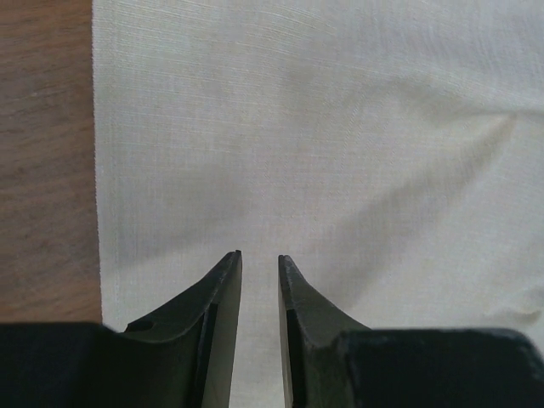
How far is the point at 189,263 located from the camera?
18.8 centimetres

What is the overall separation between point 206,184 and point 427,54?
150 millimetres

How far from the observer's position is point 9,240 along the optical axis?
0.511ft

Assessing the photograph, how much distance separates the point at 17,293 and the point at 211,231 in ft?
0.329

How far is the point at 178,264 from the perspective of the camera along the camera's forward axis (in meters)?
0.186

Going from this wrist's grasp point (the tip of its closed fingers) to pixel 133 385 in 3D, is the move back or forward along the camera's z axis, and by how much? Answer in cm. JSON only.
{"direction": "back", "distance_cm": 10.1}

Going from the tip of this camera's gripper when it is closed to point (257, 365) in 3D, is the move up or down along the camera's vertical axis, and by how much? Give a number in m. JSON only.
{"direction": "down", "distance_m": 0.085}

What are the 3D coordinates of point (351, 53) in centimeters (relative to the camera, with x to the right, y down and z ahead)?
(4.0, -8.3, 17.9)

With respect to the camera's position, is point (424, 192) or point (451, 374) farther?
point (424, 192)

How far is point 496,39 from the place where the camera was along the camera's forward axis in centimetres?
20.5

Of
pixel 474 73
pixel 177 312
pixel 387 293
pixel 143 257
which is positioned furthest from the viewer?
pixel 387 293

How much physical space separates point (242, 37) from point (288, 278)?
0.119 m

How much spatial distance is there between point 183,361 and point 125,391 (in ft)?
0.055

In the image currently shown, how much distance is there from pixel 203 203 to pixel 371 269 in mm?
126

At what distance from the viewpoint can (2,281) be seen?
16.0cm

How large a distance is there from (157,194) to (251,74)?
3.05 inches

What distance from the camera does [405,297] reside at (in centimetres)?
25.0

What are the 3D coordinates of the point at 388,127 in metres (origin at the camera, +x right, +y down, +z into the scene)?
(0.068, -0.048, 0.200)

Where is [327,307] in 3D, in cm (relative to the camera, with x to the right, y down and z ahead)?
(1.3, 2.7, 8.8)

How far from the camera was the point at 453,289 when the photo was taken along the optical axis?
265 mm

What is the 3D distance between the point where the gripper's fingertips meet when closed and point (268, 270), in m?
0.059

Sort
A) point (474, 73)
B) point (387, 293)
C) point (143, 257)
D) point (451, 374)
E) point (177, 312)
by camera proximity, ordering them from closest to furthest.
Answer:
point (451, 374)
point (177, 312)
point (143, 257)
point (474, 73)
point (387, 293)

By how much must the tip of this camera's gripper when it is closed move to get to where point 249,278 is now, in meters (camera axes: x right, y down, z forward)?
(-0.009, 0.019, 0.055)

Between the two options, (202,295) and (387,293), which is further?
(387,293)

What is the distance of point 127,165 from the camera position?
0.531 ft

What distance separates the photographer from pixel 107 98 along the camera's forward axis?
15.0cm

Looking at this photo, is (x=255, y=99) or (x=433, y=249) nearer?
(x=255, y=99)
